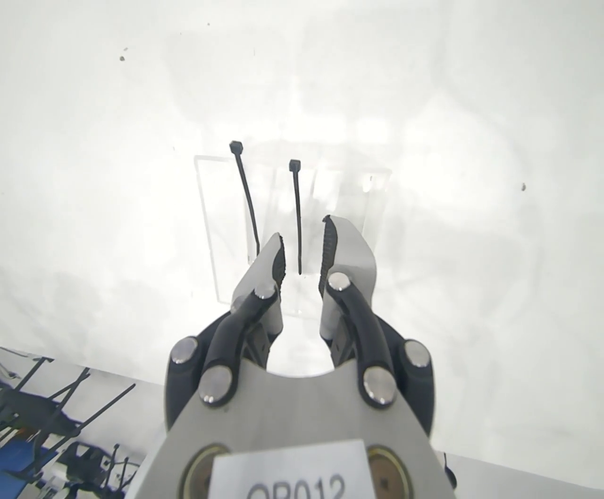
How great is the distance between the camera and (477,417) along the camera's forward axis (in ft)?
0.647

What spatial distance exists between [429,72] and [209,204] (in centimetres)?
15.1

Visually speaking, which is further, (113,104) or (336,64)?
(113,104)

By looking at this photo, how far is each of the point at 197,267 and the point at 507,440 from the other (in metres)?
0.335

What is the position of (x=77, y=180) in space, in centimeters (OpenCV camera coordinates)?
(-18.8, -4.7, 17.1)

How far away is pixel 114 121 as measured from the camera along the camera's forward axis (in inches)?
5.59

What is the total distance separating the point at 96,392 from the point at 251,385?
3370mm

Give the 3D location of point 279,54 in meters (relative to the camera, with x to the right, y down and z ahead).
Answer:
(-0.014, -0.095, 0.109)

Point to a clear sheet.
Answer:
(207, 227)

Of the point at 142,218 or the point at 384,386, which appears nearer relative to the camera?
the point at 384,386

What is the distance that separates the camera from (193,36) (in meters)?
0.112

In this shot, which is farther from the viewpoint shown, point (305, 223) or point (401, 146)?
point (305, 223)

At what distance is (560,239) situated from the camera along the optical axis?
119mm

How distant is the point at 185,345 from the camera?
6.6 cm

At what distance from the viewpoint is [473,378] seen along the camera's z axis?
179mm

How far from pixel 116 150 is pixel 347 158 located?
0.544ft

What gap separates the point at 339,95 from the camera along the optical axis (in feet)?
0.369

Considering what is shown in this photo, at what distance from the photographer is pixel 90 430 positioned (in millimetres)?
2588
